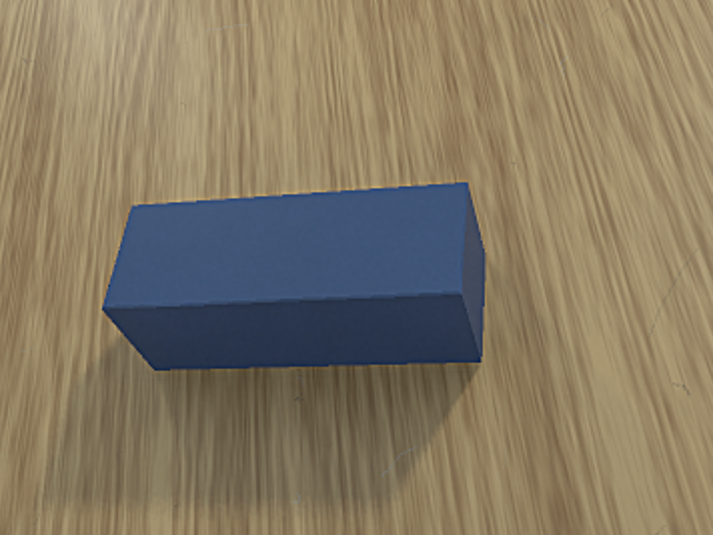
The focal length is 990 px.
> How far into the scene is the block at (303, 279), counting from the camera? Report lengths in centimeters. A rough figure will do.
32 cm
> How far into the scene is the spot at pixel (455, 361), counting from the camera? Report lengths in centimeters. A rough figure will do.
34 cm
> How far into the scene is the spot at pixel (585, 517), counting from the camera? Report lengths in centimeters. A rough figure will do.
30 cm
